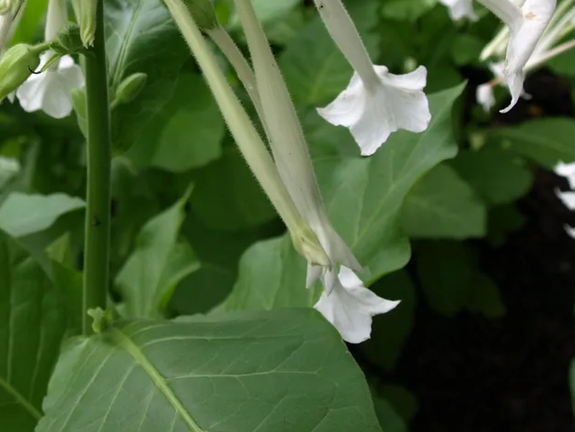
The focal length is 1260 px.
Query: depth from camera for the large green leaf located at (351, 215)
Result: Approx. 0.326 m
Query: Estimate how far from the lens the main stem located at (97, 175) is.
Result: Approx. 0.287 m
